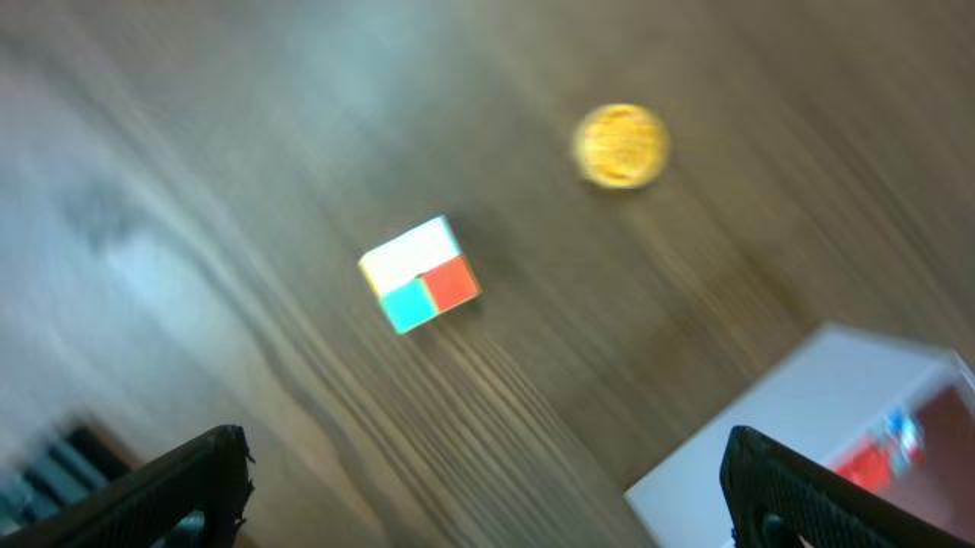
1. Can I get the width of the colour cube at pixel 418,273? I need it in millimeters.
52 millimeters
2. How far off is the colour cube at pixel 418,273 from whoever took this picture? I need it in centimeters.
Roughly 27.6 centimeters from the viewpoint.
